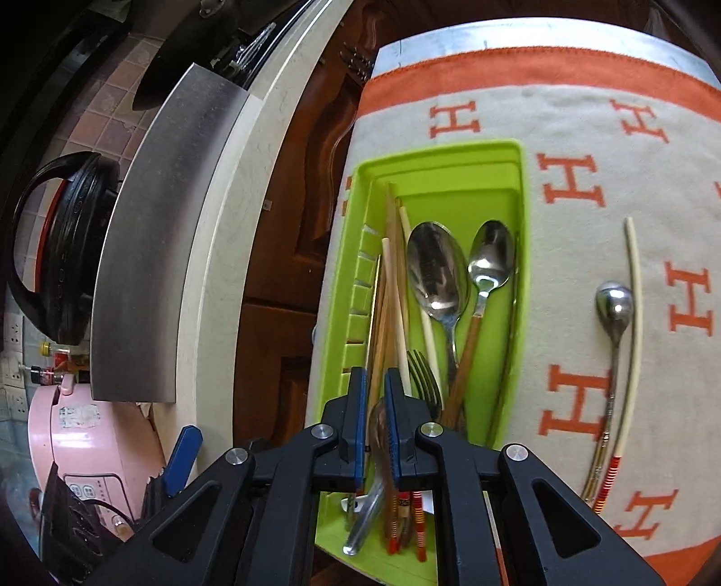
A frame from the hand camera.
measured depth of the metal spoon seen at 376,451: 18 cm
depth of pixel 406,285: 19 cm
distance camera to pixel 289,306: 29 cm
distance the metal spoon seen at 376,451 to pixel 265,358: 15 cm
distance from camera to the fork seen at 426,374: 17 cm
